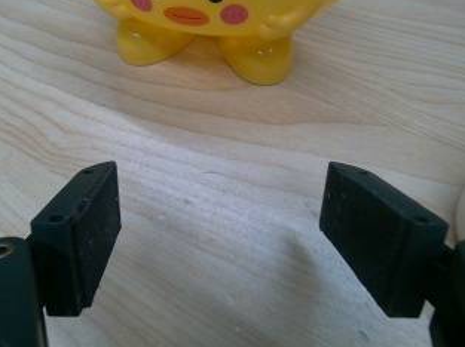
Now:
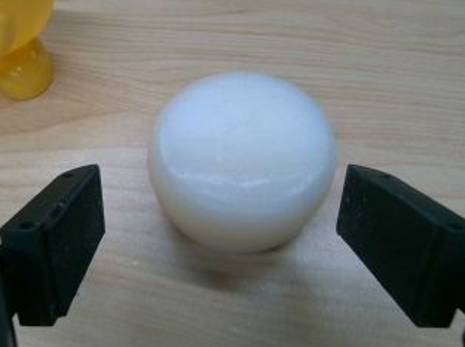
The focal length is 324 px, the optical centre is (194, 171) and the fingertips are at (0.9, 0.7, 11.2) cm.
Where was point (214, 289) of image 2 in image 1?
out of view
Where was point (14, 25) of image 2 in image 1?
[320, 6]
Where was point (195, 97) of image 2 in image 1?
out of view
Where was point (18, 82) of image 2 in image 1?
[269, 65]
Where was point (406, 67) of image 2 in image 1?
out of view
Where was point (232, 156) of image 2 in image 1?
out of view
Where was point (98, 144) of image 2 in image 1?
[357, 159]
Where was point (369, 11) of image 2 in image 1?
out of view
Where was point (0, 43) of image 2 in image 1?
[298, 21]
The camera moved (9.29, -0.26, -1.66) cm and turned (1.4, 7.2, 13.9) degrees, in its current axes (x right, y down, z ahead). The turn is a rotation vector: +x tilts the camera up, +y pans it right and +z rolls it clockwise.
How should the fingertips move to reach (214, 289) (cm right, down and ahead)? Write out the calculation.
Same point in image 1: out of view, so can't triangulate
Depth by eye ≈ 11.9 cm
Right of the camera = (x - centre x) · depth / focal length = (214 - 194) · 11.9 / 324 = 0.7 cm
Down from the camera = (y - centre y) · depth / focal length = (289 - 171) · 11.9 / 324 = 4.3 cm
Offset = (right, down, depth) - fingertips = (0.7, 4.3, 11.9) - (0.9, 0.7, 11.2) = (-0.2, 3.6, 0.7) cm
Is that point where the fingertips would close? no
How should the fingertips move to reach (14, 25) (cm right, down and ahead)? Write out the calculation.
Same point in image 1: (320, 6)
Lens distortion: small
Corrected for the turn = (320, 6) rotated by (-1.4, -7.2, -13.9) degrees = (234, 1)
Parallax in x = 234 - 14 = 220 px
Pixels from centre = 234 - 194 = 40 px
Depth = (focal length · move right - pixels from centre · move ahead) / parallax = (324 · 9.29 - 40 · (-1.66)) / 220 = (3009.96 - (-66.4)) / 220 = 3076.36 / 220 = 14.0 cm
Right of the camera ≈ -7.9 cm
Down from the camera ≈ -6.4 cm
Offset = (right, down, depth) - fingertips = (-7.9, -6.4, 14.0) - (0.9, 0.7, 11.2) = (-8.8, -7.1, 2.8) cm
Is that point where the fingertips would close? no
